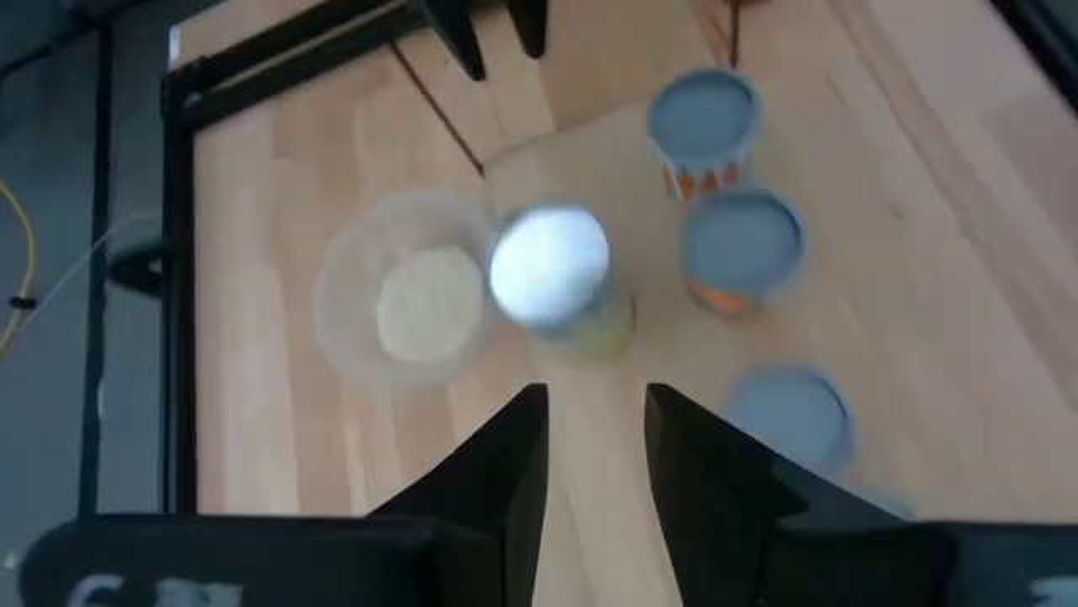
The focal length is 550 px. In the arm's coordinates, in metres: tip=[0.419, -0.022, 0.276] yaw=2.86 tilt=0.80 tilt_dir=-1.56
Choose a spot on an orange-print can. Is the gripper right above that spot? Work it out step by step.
Orange-print can: at (704, 112)
Going straight down, the gripper lands at: (682, 499)
Offset right in the image ≈ 0.041 m
Offset up in the image ≈ 0.206 m
Image right, in the arm's axes = (cos(yaw), sin(yaw)) = (cos(2.86), sin(2.86)) = (-0.961, 0.278)
Image up, in the arm's axes = (-sin(yaw), cos(yaw)) = (-0.278, -0.961)
Move = offset right × image right + offset up × image up = 0.041 × (-0.961, 0.278) + 0.206 × (-0.278, -0.961) = (-0.097, -0.187) m
Goal = tip + move = (0.419, -0.022) + (-0.097, -0.187) = (0.322, -0.209) m
Distance to move = √((-0.097)² + (-0.187)²) = 0.211 m
Lined up (within 0.02 m)? 0.211 ≥ 0.02, so no
